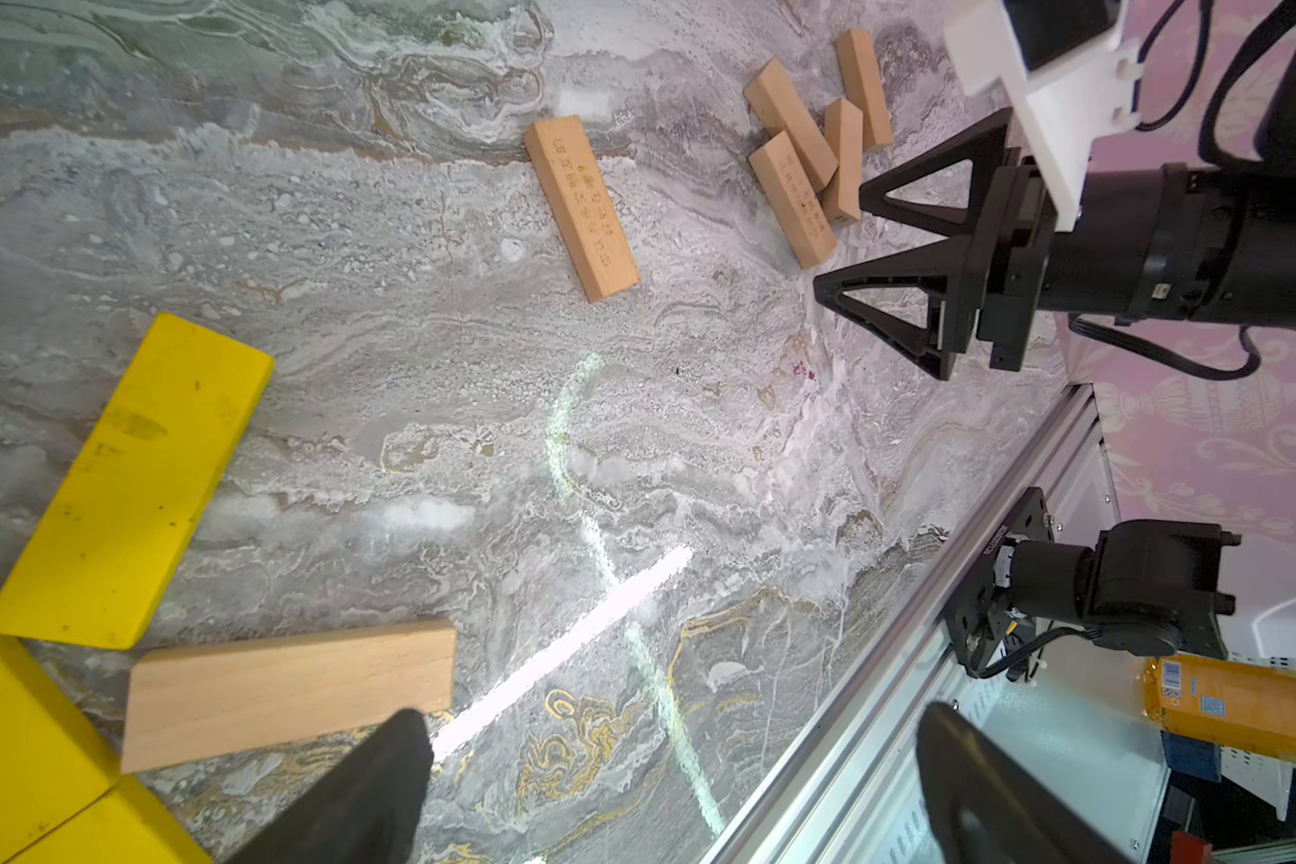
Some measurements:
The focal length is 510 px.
**Hey, how wide's the slanted wood block, in m? Roughly is fine.**
0.03m

**Camera-to-slanted wood block range, in m? Roughly is fine.**
0.17m

